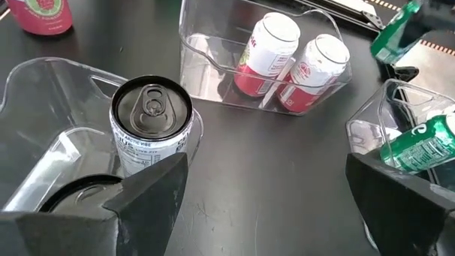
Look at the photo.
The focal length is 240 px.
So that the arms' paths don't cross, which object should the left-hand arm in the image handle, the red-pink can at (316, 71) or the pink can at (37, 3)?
the pink can
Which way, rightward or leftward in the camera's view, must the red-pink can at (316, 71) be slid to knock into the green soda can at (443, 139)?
rightward
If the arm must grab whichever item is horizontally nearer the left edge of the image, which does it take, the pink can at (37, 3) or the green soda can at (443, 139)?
the pink can
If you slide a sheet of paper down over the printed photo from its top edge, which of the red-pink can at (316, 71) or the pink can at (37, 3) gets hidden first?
the pink can
